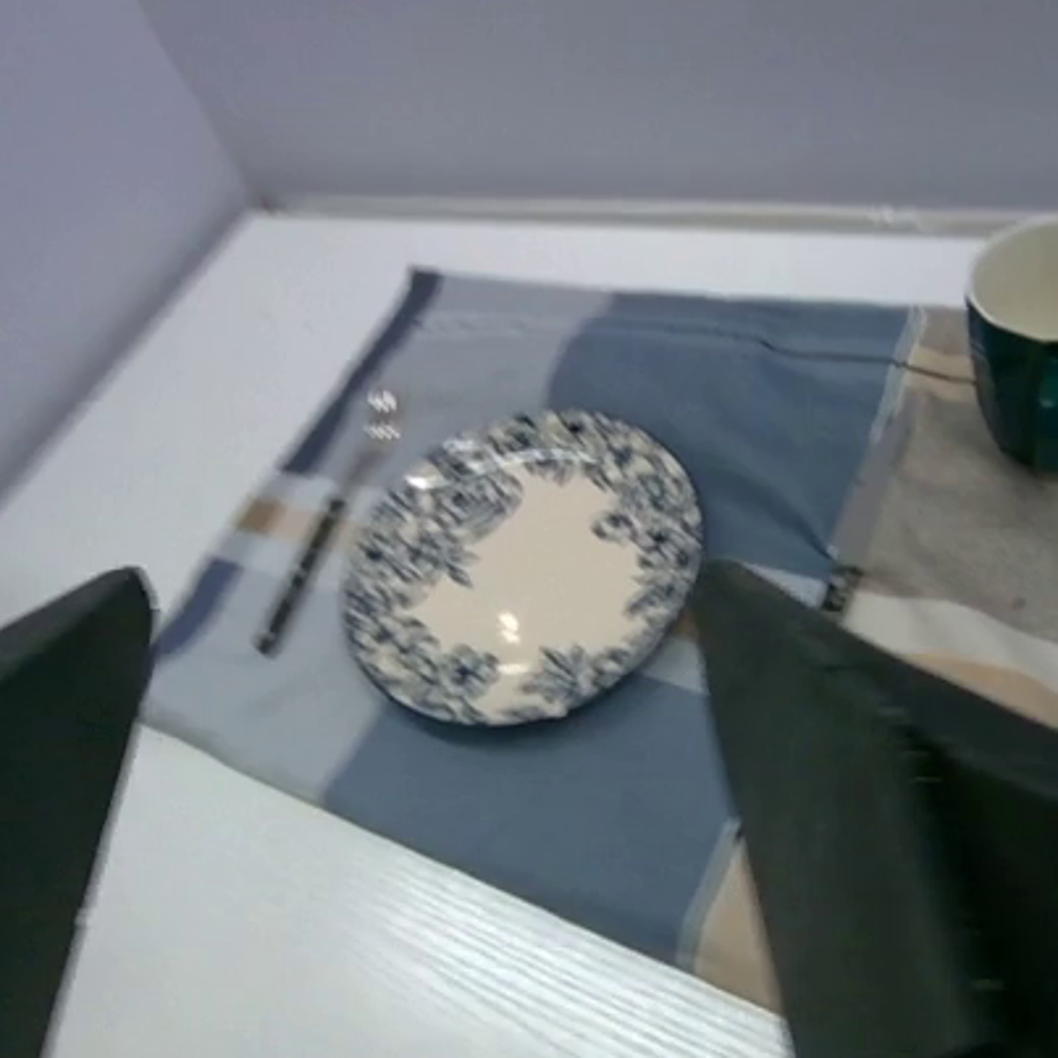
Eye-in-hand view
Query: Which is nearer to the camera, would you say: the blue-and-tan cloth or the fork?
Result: blue-and-tan cloth
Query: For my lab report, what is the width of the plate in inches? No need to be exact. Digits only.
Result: 8
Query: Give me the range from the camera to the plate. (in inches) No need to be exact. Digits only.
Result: 24
